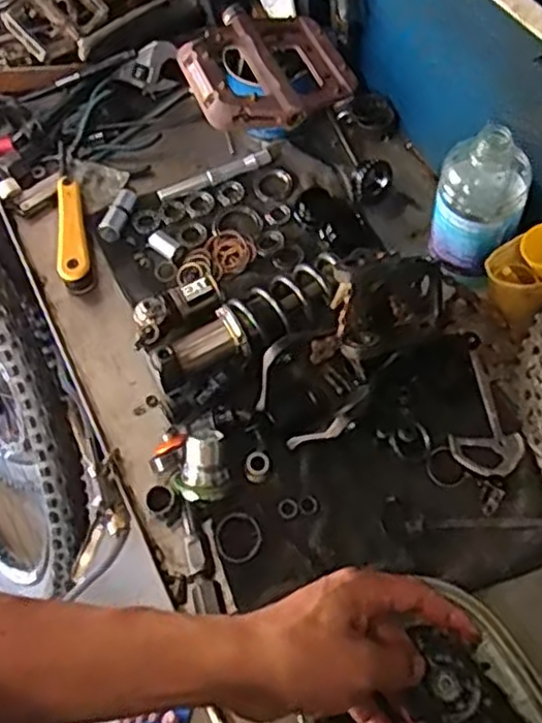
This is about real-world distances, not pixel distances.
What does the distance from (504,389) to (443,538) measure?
0.140m

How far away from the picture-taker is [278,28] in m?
0.487

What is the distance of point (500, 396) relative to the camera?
63.5 centimetres

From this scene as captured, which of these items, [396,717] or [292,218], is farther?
[292,218]

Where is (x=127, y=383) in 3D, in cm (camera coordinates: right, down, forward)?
(-13.0, 1.7, 65.4)

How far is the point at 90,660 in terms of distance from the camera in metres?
0.408

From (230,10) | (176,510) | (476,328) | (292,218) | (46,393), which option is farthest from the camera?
(46,393)

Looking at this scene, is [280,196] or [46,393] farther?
[46,393]

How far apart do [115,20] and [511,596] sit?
69.0 cm

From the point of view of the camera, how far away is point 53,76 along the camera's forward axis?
0.772 meters

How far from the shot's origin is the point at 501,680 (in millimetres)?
532

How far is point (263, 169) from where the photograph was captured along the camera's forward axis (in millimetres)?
748

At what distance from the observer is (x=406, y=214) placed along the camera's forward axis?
729mm

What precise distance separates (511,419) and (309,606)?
0.863ft

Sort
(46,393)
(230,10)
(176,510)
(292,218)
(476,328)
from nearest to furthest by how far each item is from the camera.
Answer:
1. (230,10)
2. (176,510)
3. (476,328)
4. (292,218)
5. (46,393)

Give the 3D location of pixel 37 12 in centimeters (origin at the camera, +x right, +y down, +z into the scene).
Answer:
(-27.3, -40.5, 76.1)

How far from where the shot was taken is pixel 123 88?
80.1 cm

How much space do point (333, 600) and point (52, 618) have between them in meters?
0.161

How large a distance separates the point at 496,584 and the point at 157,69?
0.630 metres

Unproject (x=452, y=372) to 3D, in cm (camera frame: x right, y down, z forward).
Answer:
(16.2, 0.5, 65.5)

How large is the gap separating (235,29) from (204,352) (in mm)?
275

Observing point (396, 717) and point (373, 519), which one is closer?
point (396, 717)

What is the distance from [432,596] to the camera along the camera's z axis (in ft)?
1.602
